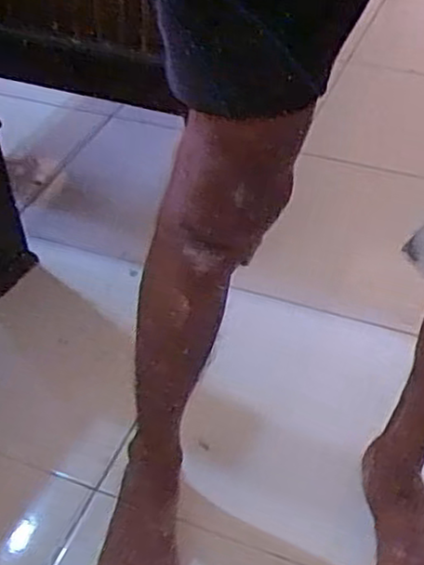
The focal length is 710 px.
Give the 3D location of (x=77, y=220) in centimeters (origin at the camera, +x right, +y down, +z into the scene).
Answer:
(-26.4, -12.0, 140.7)

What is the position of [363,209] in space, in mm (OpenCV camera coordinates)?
(253, -121, 1185)

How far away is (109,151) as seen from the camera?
4.869 feet

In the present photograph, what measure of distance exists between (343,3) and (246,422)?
537 mm

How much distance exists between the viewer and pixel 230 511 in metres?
0.83

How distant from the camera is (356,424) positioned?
94.3 cm

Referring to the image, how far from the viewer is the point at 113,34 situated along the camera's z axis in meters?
1.04

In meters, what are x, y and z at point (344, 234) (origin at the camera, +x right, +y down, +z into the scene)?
(0.221, -0.079, 1.179)

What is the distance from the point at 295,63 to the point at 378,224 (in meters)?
0.76

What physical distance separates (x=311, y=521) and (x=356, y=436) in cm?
13.7

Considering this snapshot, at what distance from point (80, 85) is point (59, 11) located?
3.90 inches

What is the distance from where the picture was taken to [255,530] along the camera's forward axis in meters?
0.83

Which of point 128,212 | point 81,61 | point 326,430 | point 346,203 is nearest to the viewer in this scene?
point 326,430

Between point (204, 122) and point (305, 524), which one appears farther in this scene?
point (305, 524)

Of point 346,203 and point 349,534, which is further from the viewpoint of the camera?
point 346,203

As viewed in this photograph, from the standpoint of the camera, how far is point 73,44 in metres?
1.01

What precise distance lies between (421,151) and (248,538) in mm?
762

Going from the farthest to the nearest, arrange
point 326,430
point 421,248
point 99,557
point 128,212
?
point 128,212
point 326,430
point 99,557
point 421,248

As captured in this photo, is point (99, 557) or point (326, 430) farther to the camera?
point (326, 430)

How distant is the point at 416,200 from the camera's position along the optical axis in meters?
1.24

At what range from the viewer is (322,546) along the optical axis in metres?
0.85

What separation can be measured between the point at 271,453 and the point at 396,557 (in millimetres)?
202

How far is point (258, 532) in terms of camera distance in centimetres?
83.4
